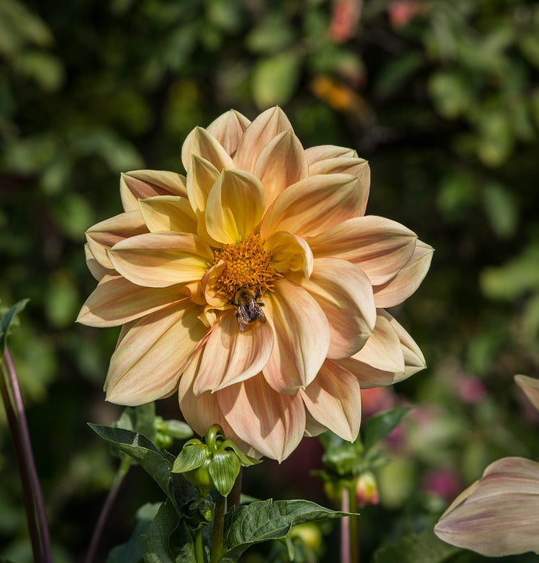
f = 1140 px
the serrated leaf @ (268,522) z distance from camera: 36 cm
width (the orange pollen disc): 2 cm
